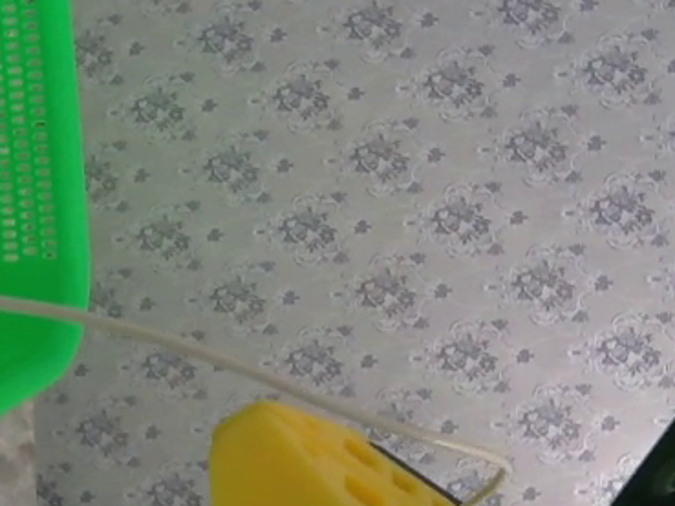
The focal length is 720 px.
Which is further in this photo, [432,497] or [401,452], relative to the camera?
[401,452]

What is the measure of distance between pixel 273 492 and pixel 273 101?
1.756 feet

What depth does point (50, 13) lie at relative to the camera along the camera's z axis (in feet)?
1.373

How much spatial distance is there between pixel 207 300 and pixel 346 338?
0.127 m

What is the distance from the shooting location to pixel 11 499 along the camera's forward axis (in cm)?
50.8

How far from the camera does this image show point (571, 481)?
24.08 inches

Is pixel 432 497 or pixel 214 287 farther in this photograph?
pixel 214 287

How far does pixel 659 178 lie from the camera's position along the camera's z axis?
24.48 inches

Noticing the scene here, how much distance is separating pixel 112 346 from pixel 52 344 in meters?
0.233

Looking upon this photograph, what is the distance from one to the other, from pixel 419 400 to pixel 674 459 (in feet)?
1.492

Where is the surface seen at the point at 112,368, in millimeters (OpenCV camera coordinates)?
(-203, 104, 625)

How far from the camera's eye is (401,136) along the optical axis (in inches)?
24.86

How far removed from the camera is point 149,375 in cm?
62.4

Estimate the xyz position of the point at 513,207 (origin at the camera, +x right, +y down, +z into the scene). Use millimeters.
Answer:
(145, -37, 625)

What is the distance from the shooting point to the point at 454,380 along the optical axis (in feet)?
2.031

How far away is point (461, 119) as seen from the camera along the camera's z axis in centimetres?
63.1

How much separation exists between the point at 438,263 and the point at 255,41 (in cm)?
25.2

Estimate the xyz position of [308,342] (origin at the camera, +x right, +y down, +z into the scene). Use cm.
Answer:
(-2.6, 7.8, 62.4)

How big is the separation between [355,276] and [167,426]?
21.3cm

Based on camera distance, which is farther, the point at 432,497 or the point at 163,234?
the point at 163,234

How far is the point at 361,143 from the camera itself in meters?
0.632
